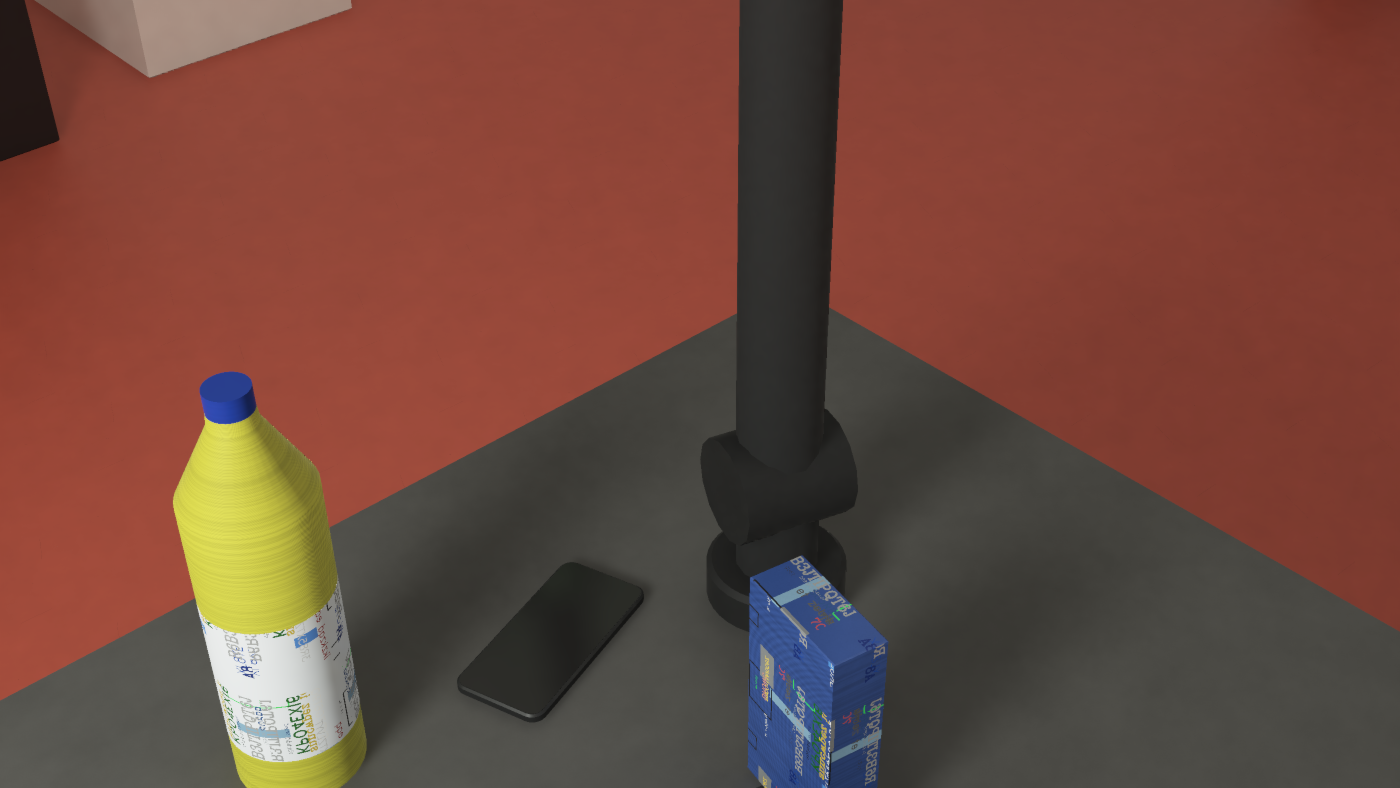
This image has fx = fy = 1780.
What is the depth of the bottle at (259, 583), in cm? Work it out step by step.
True span ≈ 8.5 cm
Endpoints: (195, 595), (336, 570)
Span in pixels = sqrt((336 - 195)^2 + (595 - 570)^2) = 143 px
Depth = focal length * true span / span in pixels = 1780 * 8.5 / 143 = 105.8 cm
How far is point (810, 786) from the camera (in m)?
1.117
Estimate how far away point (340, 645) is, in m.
1.139
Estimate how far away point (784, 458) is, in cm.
122.5
